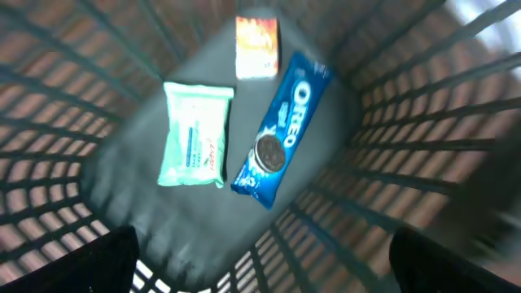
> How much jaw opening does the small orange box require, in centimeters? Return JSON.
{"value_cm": 6}
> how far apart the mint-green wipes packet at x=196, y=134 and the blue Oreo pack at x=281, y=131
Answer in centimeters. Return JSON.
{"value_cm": 11}
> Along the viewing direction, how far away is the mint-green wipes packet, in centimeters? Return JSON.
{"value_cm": 34}
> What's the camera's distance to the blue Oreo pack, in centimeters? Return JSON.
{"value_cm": 35}
